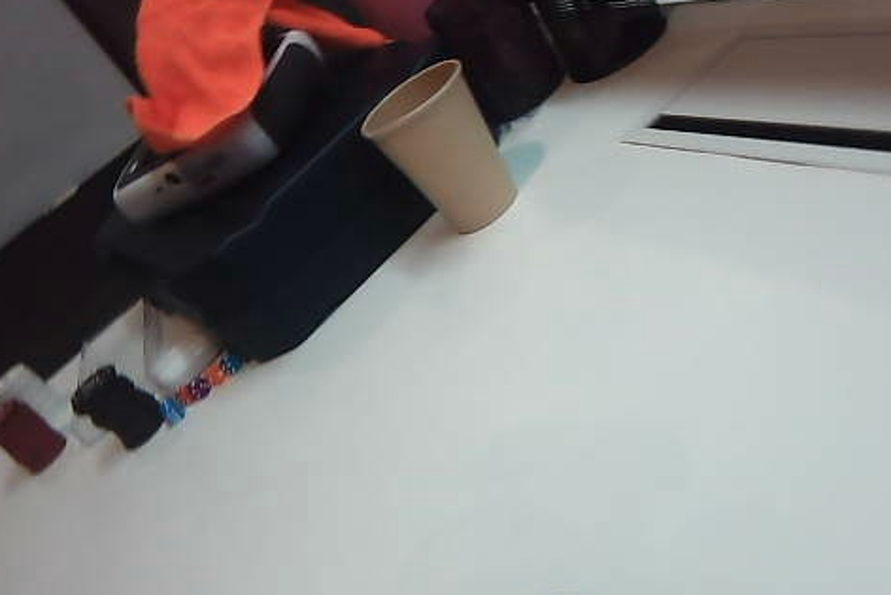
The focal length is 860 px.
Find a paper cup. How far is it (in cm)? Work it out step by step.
Pixel: (446, 144)
Endpoints: (398, 85), (513, 203)
Apparent size = sqrt((513 - 398)^2 + (203 - 85)^2) = 165 px
True size ≈ 10.8 cm
Distance from the camera = focal length * true size / apparent size = 860 * 10.8 / 165 = 56.3 cm
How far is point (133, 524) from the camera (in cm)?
54.6
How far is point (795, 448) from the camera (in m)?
0.305
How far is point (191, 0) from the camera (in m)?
0.611
